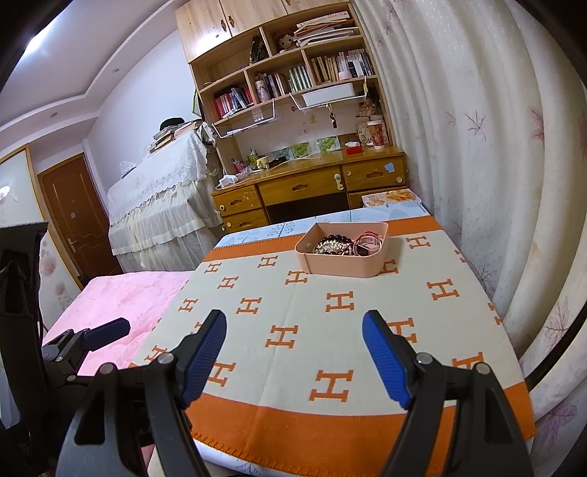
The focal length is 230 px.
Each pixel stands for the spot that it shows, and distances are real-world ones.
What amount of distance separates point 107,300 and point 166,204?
81.1 centimetres

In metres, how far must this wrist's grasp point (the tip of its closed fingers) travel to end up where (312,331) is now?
0.209

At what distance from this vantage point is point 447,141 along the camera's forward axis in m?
0.478

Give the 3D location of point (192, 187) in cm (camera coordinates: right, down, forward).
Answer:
(-70.1, -45.0, 138.0)

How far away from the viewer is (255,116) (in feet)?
4.961

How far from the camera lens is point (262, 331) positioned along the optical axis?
1.144 feet

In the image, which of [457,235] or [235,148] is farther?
[235,148]

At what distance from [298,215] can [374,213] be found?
830mm

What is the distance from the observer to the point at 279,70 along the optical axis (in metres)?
1.195

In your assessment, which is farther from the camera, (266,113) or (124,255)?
(124,255)

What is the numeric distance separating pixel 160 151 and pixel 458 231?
1.976m

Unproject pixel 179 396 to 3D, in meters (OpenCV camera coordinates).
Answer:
(-0.040, 0.051, 0.059)

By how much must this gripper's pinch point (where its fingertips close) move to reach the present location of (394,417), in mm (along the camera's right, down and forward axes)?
(106, 140, 45)

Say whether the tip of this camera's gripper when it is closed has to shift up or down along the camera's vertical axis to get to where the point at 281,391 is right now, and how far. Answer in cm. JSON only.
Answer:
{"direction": "down", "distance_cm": 14.0}

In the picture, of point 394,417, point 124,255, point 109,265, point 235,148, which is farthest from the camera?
point 109,265

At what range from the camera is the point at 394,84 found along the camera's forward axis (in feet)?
2.609

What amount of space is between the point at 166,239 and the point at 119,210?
0.880 metres

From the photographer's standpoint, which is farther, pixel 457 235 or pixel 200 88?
pixel 200 88

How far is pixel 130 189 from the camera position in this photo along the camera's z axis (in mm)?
1643

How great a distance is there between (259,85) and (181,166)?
0.786 metres

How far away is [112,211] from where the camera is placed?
1813 millimetres

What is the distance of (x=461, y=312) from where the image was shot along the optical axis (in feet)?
0.817

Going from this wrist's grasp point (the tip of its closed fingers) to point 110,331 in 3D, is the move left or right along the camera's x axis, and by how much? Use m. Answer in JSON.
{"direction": "left", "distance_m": 0.170}

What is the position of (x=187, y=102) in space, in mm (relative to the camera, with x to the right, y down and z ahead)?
(-925, -1292, 1450)

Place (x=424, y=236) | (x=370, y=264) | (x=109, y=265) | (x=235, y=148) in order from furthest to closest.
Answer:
(x=109, y=265), (x=235, y=148), (x=424, y=236), (x=370, y=264)

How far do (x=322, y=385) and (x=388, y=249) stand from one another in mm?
304

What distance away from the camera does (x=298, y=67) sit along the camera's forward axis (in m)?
1.096
